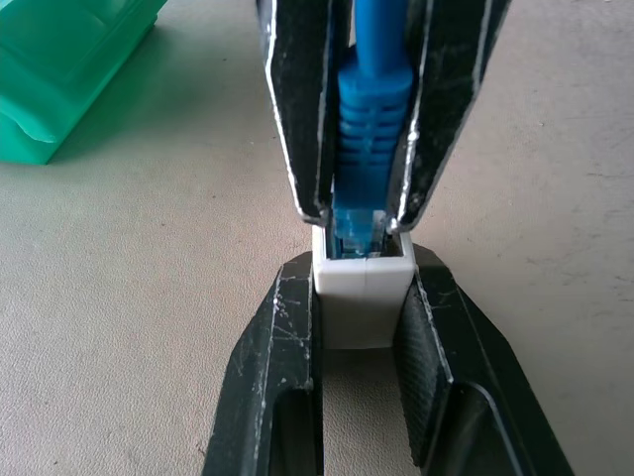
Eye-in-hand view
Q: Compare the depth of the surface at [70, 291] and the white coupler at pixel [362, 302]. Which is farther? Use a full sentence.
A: Given the surface at [70, 291] and the white coupler at pixel [362, 302], the farther one from the lens is the surface at [70, 291].
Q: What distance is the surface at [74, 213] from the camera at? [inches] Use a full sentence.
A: The depth of the surface at [74, 213] is 4.5 inches.
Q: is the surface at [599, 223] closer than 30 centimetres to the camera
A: yep
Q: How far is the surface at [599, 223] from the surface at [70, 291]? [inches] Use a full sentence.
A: The distance of the surface at [599, 223] from the surface at [70, 291] is about 5.6 inches.
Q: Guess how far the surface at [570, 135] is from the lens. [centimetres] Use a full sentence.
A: Looking through the camera, the surface at [570, 135] is about 12.7 centimetres away.
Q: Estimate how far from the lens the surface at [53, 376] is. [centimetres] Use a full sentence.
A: The surface at [53, 376] lies at roughly 8.8 centimetres from the camera.
